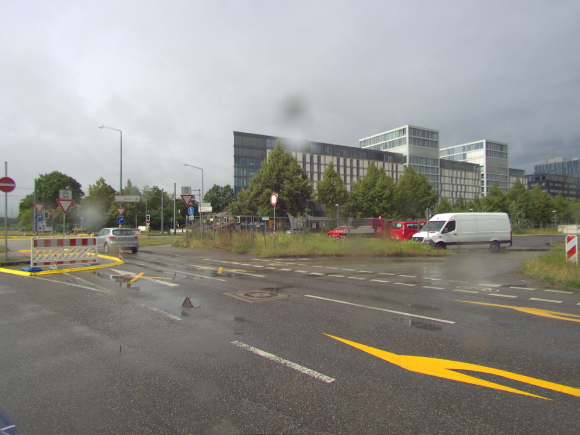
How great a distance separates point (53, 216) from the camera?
5871cm

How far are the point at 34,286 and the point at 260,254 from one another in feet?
34.8

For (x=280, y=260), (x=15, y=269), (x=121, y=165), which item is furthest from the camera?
(x=121, y=165)

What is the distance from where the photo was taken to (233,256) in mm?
18192

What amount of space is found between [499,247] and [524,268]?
12405mm

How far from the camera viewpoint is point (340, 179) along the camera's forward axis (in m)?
61.8

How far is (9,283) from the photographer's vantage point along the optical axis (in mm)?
9060

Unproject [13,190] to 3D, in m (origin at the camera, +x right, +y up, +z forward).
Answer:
(-10.78, 1.00, 13.39)

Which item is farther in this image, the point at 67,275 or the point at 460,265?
the point at 460,265

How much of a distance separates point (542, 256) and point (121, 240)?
18.9m

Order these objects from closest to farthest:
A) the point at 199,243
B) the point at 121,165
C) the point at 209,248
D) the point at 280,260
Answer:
the point at 280,260
the point at 209,248
the point at 199,243
the point at 121,165

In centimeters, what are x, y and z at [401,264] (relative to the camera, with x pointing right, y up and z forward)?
(592, -246, 1982)

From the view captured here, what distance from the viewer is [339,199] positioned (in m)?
60.4

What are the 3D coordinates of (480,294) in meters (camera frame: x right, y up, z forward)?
(12.10, -4.76, 24.03)

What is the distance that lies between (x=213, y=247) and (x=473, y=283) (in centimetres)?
1664

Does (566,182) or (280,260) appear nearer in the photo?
(566,182)

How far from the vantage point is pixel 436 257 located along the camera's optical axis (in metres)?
20.3

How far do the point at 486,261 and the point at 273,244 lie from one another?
46.6 feet

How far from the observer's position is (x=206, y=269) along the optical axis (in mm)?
12614

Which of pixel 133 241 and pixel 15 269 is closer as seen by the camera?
pixel 15 269

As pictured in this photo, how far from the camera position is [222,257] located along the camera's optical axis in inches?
697

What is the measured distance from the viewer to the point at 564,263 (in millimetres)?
10628

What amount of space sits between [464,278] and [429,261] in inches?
181
